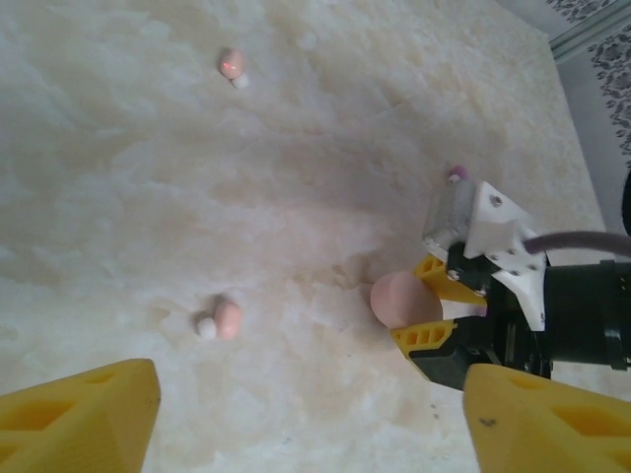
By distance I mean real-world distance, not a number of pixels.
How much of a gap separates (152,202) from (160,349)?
84 millimetres

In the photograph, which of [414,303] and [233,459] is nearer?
[233,459]

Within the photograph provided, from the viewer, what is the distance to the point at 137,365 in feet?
0.288

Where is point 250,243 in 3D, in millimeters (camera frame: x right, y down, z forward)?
(-38, 3, 258)

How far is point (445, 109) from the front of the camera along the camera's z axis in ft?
1.455

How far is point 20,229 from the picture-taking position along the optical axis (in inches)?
7.35

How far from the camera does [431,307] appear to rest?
290mm

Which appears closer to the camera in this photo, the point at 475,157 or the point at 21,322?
the point at 21,322

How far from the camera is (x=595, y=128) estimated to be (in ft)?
2.393

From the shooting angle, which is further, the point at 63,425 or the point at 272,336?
the point at 272,336

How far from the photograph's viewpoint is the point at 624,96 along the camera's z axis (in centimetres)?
69.5

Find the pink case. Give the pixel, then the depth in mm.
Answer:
[404,300], 279 mm

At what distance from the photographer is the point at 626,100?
692 millimetres

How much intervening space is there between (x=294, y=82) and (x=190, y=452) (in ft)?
0.893

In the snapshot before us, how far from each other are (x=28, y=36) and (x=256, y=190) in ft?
0.501

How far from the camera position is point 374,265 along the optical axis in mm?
318

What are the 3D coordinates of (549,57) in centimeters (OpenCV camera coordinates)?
(44.4, -33.6, 70.8)

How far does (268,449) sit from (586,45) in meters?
0.904
